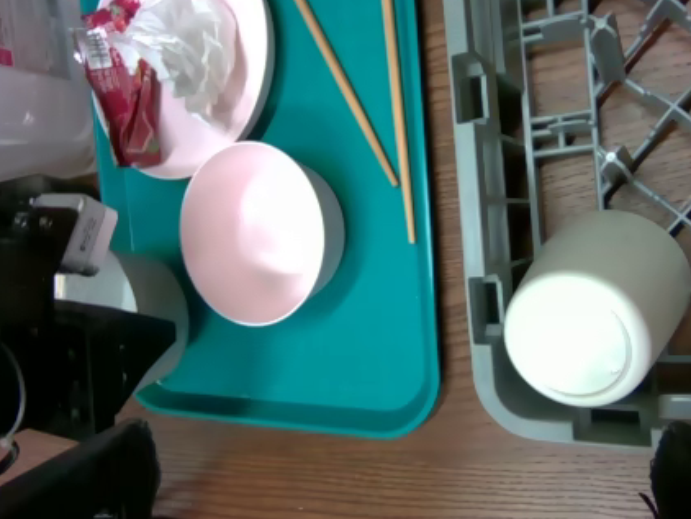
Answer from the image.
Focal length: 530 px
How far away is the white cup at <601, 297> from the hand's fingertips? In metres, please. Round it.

0.12

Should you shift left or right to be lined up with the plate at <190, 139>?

left

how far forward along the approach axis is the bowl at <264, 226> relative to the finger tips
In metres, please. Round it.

0.29

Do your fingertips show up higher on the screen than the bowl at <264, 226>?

no

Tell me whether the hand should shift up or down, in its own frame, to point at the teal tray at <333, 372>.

down

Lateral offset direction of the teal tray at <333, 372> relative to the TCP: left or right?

left

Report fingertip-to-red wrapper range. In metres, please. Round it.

0.42

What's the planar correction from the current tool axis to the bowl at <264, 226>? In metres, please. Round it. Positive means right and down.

[-0.10, 0.07]

